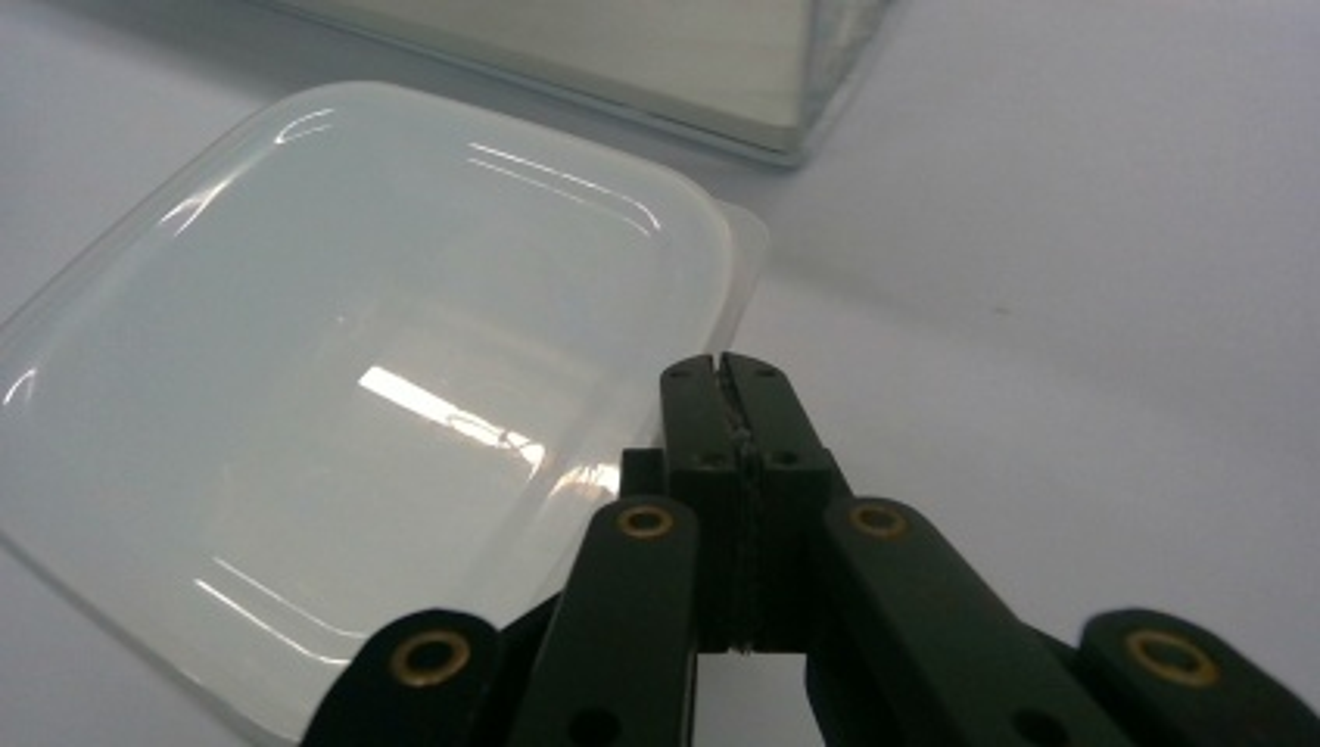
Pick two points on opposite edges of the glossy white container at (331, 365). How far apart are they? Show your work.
True span ≈ 17.7 cm
Edge pixels: (141, 644), (524, 126)
Span in the image = √((524 − 141)² + (644 − 126)²) = 644 px
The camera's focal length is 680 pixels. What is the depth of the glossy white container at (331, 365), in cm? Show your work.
Distance = focal length × true span ÷ span in the image = 680 × 17.7 ÷ 644 = 18.7 cm
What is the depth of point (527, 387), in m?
0.188
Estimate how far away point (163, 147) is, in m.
0.254
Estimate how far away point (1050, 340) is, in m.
0.178
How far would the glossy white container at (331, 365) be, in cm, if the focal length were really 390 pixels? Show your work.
Distance = focal length × true span ÷ span in the image = 390 × 17.7 ÷ 644 = 10.7 cm
